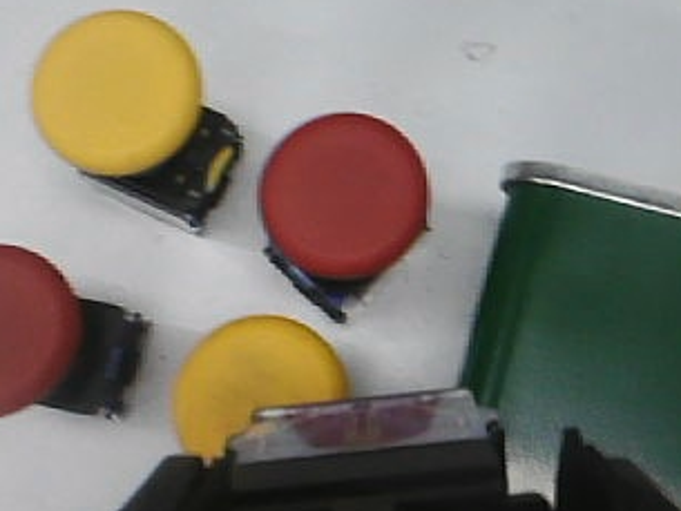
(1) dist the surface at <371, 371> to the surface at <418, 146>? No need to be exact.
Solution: Roughly 3 inches
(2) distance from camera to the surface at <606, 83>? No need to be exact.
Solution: Roughly 13 inches
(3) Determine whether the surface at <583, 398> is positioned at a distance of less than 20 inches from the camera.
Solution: Yes
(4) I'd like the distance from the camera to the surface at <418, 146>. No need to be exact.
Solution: Roughly 13 inches
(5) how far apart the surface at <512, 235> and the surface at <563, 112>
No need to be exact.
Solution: Roughly 3 inches
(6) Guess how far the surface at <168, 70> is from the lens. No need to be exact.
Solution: Roughly 10 inches
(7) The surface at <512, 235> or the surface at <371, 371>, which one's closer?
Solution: The surface at <512, 235>
